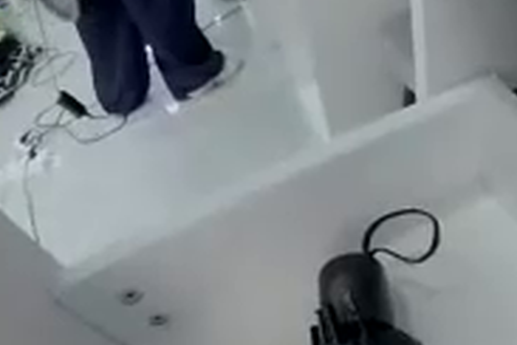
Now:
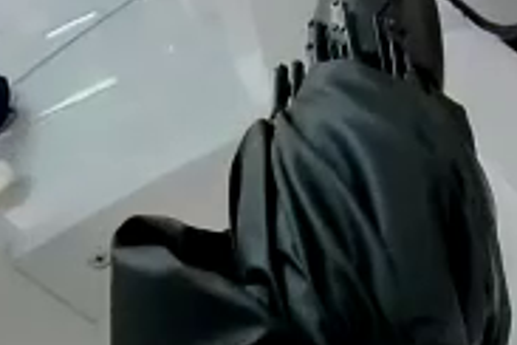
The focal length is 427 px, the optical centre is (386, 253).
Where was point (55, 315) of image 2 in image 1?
[89, 342]
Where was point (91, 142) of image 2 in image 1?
[160, 163]
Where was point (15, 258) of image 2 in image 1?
[57, 293]
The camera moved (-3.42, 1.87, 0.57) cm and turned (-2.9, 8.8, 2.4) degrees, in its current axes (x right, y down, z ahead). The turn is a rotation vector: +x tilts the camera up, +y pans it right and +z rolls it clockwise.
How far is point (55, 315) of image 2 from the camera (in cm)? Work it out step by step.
Same point in image 1: (89, 342)
Lens distortion: too large to triangulate
Depth by eye ≈ 19.7 cm
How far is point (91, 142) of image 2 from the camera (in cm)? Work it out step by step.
Same point in image 1: (160, 163)
Lens distortion: too large to triangulate
Depth by eye ≈ 109.4 cm
